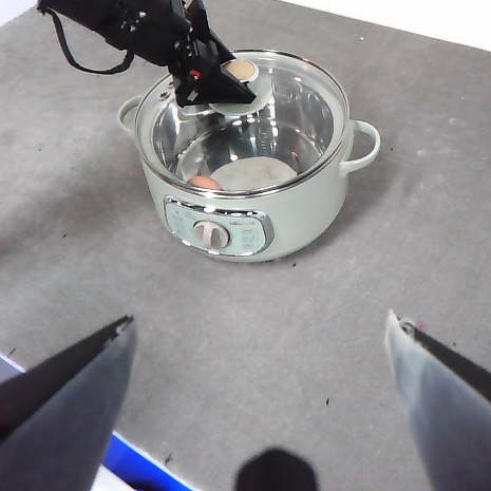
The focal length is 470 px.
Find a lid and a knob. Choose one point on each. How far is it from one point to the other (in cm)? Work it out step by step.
Lid: pixel (260, 147), depth ≈ 63.9 cm
Knob: pixel (211, 232), depth ≈ 49.1 cm
Gap in the image plane ≈ 12.5 cm
Depth gap = 63.9 - 49.1 = 14.8 cm
Total distance = sqrt(gap in the image plane^2 + depth gap^2) = sqrt(12.5^2 + 14.8^2) = 19.4 cm
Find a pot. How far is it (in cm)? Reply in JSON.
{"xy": [246, 163], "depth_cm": 64.5}
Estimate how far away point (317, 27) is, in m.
0.856
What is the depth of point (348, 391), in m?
0.480
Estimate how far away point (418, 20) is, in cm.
81.5
